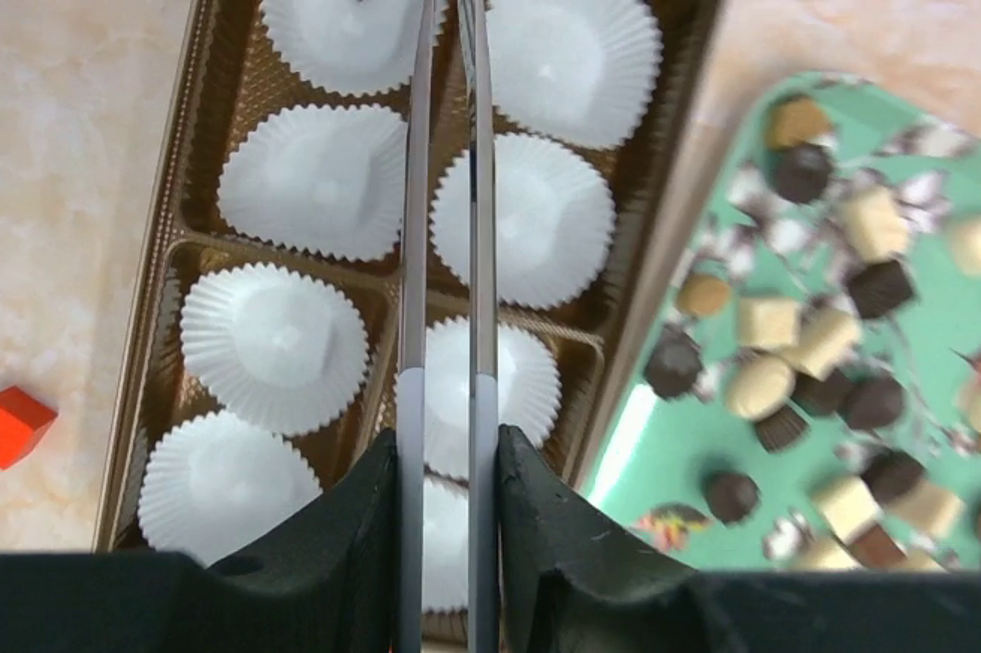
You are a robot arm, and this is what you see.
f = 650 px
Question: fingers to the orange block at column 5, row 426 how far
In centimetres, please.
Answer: approx 24.3 centimetres

